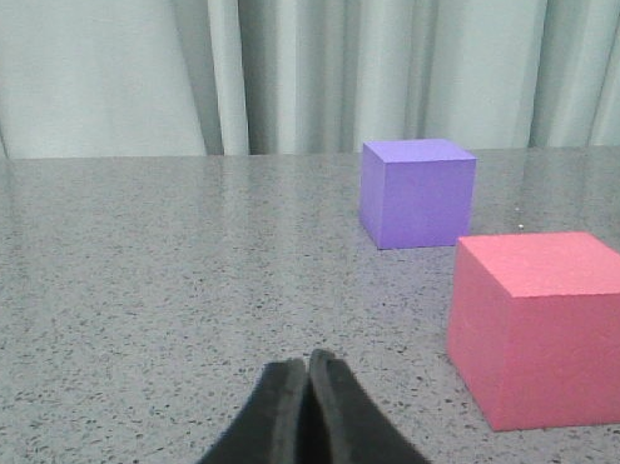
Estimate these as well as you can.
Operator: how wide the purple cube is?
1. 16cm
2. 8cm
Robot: 2
